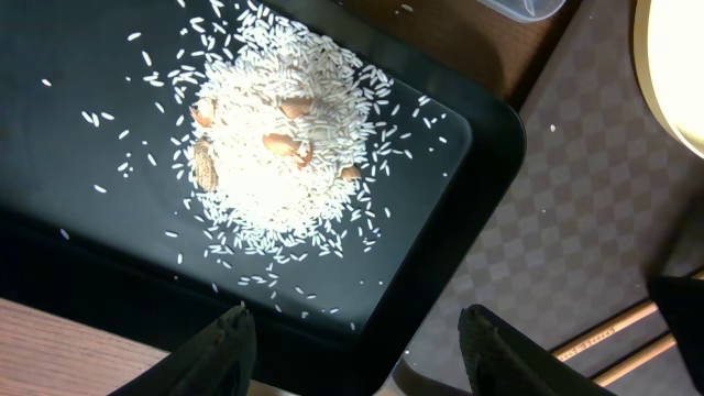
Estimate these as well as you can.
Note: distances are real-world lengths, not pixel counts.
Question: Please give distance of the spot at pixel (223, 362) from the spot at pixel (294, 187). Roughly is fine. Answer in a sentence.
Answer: A straight line from the spot at pixel (223, 362) to the spot at pixel (294, 187) would be 13 cm long.

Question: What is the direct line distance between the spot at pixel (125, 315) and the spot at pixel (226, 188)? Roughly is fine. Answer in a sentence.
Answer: The distance from the spot at pixel (125, 315) to the spot at pixel (226, 188) is 8 cm.

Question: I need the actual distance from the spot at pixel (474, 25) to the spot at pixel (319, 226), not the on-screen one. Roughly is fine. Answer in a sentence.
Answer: The direct distance between the spot at pixel (474, 25) and the spot at pixel (319, 226) works out to 14 cm.

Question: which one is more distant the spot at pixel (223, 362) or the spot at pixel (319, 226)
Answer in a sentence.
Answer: Of the spot at pixel (223, 362) and the spot at pixel (319, 226), the more distant from the viewpoint is the spot at pixel (319, 226).

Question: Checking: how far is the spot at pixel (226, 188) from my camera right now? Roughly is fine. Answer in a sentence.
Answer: The spot at pixel (226, 188) appears at a camera distance of 20 cm.

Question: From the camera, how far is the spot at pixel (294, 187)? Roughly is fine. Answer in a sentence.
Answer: The spot at pixel (294, 187) sits 20 cm from the camera.

